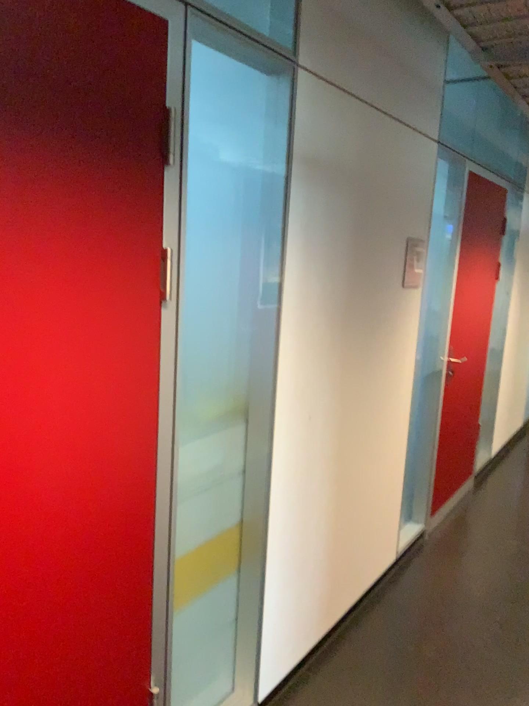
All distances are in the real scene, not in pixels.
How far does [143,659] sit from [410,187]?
2.09 metres

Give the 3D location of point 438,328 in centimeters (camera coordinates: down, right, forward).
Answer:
(-9, 97, 325)

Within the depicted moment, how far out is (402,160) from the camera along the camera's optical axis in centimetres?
248

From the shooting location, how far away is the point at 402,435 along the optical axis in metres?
2.94

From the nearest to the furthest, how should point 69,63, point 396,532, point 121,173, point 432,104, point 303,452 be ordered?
point 69,63
point 121,173
point 303,452
point 432,104
point 396,532

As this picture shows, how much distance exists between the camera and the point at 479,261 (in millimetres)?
3775

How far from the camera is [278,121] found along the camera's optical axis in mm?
1723

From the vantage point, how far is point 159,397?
1423 mm

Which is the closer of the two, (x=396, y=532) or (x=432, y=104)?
(x=432, y=104)

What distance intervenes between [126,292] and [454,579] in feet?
8.22

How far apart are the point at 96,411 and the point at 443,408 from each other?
270 centimetres

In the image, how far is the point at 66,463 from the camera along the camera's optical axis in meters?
1.21

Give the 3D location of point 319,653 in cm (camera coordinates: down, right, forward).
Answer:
(127, 23, 242)

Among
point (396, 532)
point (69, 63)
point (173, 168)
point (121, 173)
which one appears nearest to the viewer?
point (69, 63)

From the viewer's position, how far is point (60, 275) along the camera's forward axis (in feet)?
3.71

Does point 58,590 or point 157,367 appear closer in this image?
point 58,590

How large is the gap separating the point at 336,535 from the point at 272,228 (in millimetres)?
1359

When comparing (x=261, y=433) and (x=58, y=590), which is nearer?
(x=58, y=590)

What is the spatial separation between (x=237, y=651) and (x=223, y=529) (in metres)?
0.49

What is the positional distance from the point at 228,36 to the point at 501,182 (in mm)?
3029

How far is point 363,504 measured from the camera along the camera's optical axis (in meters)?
2.65

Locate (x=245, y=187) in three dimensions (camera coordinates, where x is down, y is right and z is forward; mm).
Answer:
(-487, -56, 1816)

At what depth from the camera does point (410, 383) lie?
294cm
